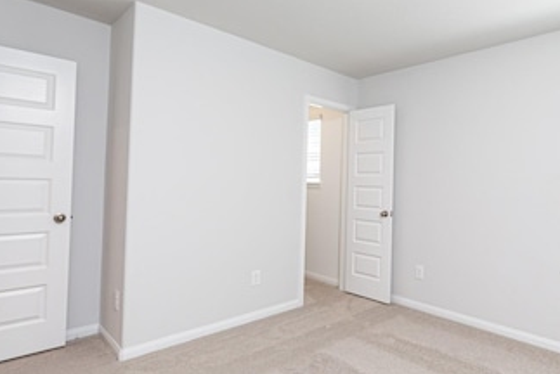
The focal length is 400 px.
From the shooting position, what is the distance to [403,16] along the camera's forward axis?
9.09 ft

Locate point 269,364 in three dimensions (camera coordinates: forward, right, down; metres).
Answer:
(2.81, -0.02, 1.21)

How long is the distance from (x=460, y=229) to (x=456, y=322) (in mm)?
850

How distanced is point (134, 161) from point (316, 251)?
2890 millimetres

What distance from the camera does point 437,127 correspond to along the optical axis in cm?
361

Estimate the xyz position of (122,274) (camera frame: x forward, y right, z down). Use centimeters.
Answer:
(314, -104, 62)

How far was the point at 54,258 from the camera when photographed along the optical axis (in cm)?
330

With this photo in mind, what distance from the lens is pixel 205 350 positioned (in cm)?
312

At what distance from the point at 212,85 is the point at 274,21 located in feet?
2.40

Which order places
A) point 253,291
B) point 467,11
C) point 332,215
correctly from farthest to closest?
point 332,215, point 253,291, point 467,11

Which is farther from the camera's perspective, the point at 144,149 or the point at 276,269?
the point at 276,269

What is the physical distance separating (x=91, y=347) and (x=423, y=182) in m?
3.07

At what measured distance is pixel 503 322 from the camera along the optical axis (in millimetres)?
3004

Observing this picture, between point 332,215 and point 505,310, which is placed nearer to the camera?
point 505,310

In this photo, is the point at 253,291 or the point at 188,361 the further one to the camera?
the point at 253,291

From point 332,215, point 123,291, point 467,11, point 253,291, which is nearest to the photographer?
point 467,11

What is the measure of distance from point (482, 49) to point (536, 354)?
101 inches

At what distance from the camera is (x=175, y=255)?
329cm

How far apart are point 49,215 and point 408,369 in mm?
2749

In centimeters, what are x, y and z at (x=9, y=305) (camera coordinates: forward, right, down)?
(316, -173, 80)

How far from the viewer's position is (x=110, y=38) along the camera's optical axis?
360cm

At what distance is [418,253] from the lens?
149 inches

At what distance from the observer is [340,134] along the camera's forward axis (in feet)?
16.5
